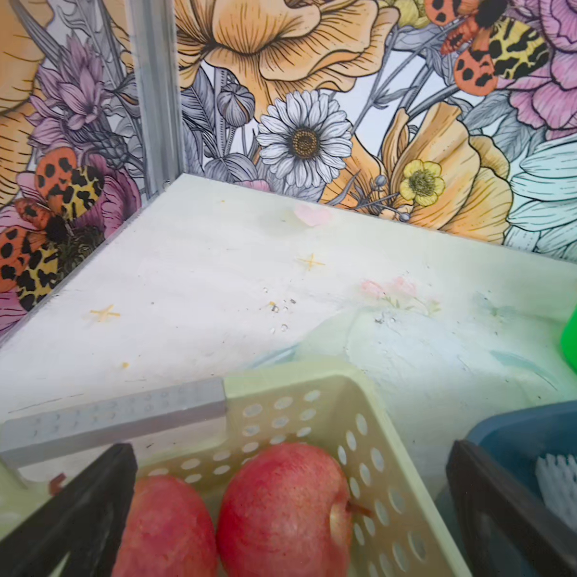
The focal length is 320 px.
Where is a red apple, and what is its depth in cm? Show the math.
Location: (284, 515)
Opposite edges: (220, 510), (348, 510)
Size in pixels = 348 - 220 = 128 px
Actual size ≈ 5.6 cm
Distance = focal length · actual size / size in pixels = 320 · 5.6 / 128 = 14.0 cm
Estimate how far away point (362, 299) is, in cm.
32.3
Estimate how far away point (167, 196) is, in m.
0.410
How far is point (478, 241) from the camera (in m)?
0.430
